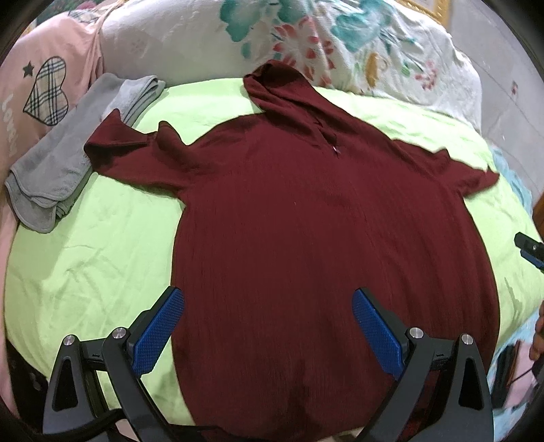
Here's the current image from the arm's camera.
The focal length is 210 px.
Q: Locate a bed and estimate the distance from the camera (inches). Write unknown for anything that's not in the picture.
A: (102, 245), 8 in
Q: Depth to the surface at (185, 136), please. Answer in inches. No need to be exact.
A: 13 in
